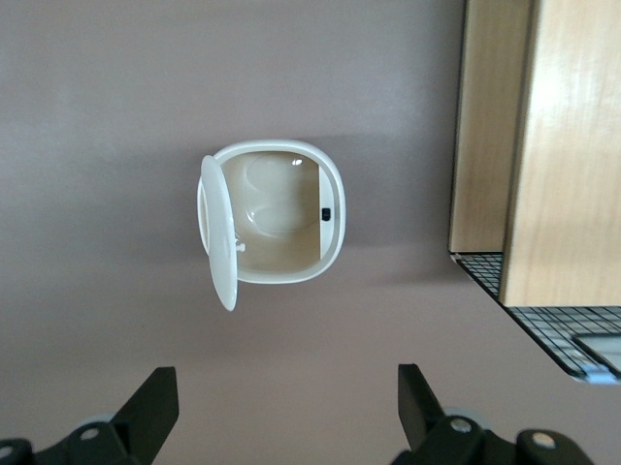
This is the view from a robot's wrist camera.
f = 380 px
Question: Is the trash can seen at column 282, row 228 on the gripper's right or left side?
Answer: Hmm, left.

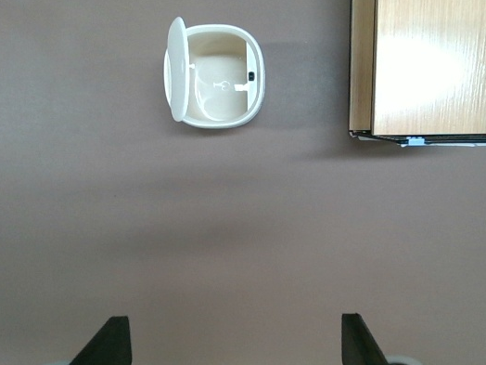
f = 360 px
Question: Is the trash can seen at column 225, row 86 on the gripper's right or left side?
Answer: Hmm, left.

